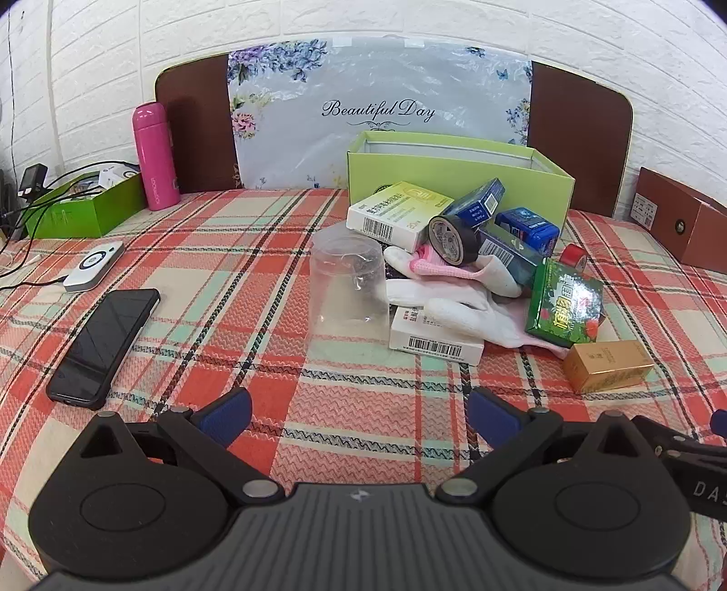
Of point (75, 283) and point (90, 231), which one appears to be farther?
point (90, 231)

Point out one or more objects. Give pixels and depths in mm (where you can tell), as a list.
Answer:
- pink flask [156, 157]: 456 mm
- clear plastic cup [349, 291]
- green carton [566, 303]: 225 mm
- open light-green box [455, 175]: 348 mm
- floral board [377, 114]: 452 mm
- gold carton [607, 366]: 191 mm

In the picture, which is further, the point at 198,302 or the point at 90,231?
the point at 90,231

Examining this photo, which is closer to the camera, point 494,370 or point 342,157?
point 494,370

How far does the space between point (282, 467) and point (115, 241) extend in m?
0.429

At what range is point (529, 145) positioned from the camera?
17.54 inches

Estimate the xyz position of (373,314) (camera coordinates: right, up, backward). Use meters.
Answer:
(0.011, -0.006, -0.267)

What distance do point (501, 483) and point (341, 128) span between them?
52.1 centimetres

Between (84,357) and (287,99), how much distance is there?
450 mm

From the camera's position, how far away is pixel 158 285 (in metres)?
0.308

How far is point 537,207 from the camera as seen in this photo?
353 millimetres

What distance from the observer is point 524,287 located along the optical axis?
0.262 metres

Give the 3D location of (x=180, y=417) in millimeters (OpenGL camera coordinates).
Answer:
(-53, -32, -86)

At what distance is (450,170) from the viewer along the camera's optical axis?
1.130 feet

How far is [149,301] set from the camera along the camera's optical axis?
0.906 ft

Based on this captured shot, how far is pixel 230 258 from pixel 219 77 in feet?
1.148

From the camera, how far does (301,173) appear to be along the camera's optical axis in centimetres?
52.6

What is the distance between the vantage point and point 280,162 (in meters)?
0.515
